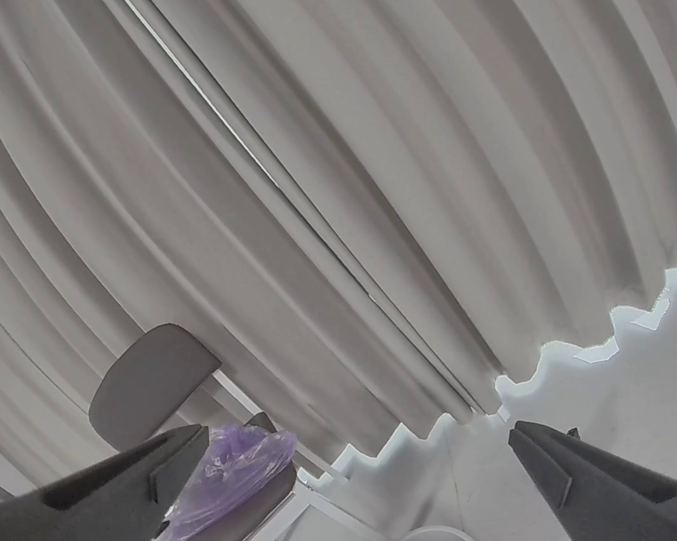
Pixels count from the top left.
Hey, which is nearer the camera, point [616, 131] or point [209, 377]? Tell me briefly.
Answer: Closer: point [616, 131]
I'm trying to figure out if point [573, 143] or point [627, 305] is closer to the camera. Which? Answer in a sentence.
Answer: I'd say point [573, 143].
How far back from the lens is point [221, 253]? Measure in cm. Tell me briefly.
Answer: Approximately 83.4 centimetres.
